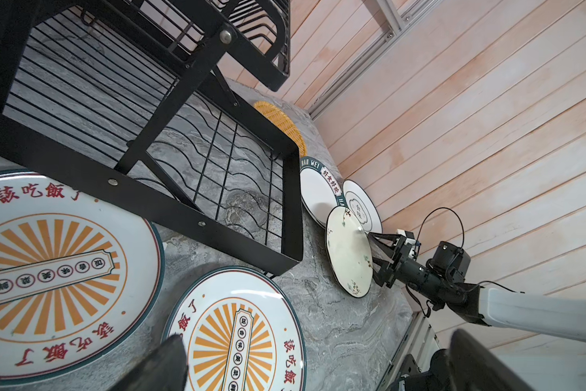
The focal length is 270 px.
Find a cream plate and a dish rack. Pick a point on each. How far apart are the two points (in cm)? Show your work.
Cream plate: pixel (54, 261), depth ≈ 24.6 cm
Dish rack: pixel (85, 83), depth ≈ 36.4 cm
Offset in the image plane ≈ 21.3 cm
Depth offset = 36.4 - 24.6 = 11.8 cm
Straight-line distance = sqrt(offset in the image plane^2 + depth offset^2) = sqrt(21.3^2 + 11.8^2) = 24.4 cm
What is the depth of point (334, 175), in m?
0.842
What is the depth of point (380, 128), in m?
0.888
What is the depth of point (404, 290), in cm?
80.2
